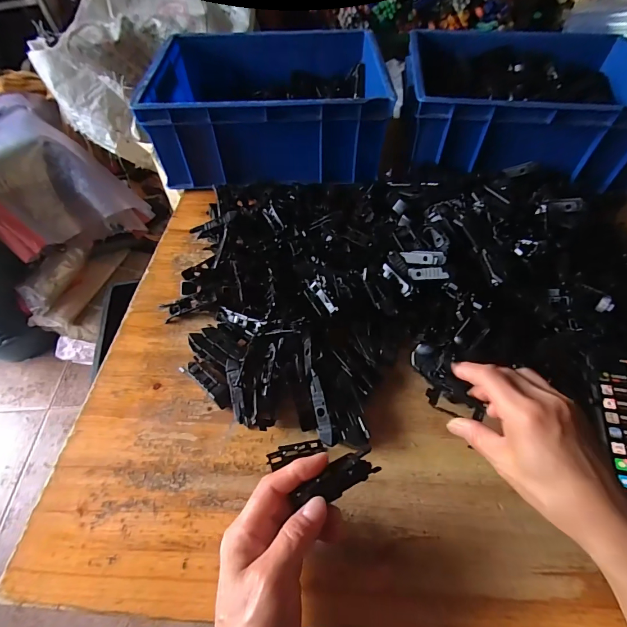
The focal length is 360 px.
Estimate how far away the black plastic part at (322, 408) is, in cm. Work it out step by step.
Opposite edges: (312, 368), (325, 445)
Actual span ≈ 7.0 cm
Apparent span = sqrt((325 - 312)^2 + (445 - 368)^2) = 78 px
Depth = focal length * actual span / apparent span = 360 * 7.0 / 78 = 32.3 cm
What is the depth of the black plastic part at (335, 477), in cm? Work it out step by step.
Opposite edges: (290, 504), (369, 451)
Actual span ≈ 6.8 cm
Apparent span = sqrt((369 - 290)^2 + (504 - 451)^2) = 95 px
Depth = focal length * actual span / apparent span = 360 * 6.8 / 95 = 25.8 cm
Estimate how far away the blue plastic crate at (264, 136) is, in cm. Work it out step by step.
Opposite edges: (131, 108), (396, 100)
Actual span ≈ 42.3 cm
Apparent span = sqrt((396 - 131)^2 + (108 - 100)^2) = 265 px
Depth = focal length * actual span / apparent span = 360 * 42.3 / 265 = 57.5 cm
